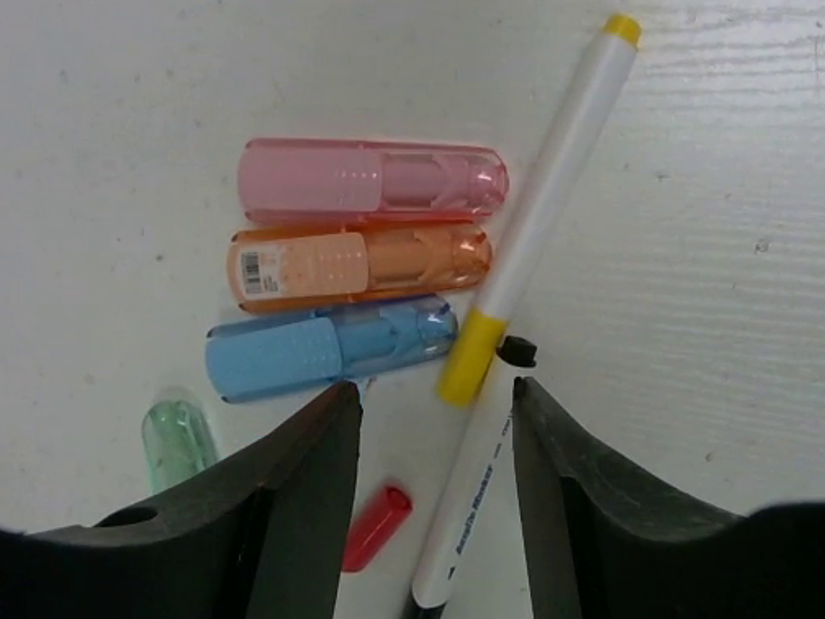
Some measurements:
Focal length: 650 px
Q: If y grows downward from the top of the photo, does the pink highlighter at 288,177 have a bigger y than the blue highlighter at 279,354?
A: no
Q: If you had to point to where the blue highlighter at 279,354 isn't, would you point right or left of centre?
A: right
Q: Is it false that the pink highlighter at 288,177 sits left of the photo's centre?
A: no
